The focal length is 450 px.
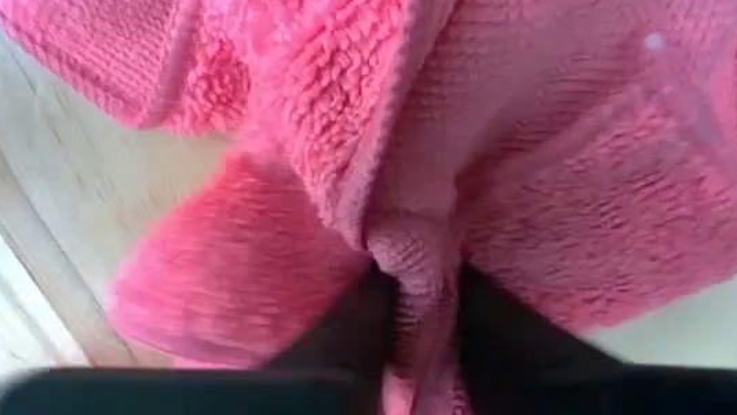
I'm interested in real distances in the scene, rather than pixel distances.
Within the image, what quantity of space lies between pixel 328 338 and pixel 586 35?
0.260 feet

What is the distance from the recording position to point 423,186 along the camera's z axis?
0.093 metres

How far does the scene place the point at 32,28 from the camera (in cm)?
9.6

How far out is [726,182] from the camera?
10.0 cm

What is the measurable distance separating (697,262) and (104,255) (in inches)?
5.76

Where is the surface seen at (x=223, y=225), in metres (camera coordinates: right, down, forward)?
(-0.032, 0.004, 0.101)

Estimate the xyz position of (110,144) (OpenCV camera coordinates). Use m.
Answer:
(-0.060, -0.015, 0.105)

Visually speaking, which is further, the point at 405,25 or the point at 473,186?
the point at 473,186

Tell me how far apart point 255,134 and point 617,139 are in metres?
0.080

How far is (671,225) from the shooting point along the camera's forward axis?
10.4cm

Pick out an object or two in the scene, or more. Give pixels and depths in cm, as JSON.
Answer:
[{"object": "pink towel", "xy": [413, 259], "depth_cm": 8.9}]

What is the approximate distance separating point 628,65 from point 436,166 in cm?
4.7

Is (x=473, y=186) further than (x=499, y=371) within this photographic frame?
Yes

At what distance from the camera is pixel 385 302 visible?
8.1 centimetres

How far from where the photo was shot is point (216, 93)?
0.099 metres

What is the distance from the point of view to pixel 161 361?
121mm

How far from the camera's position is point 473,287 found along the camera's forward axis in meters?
0.086
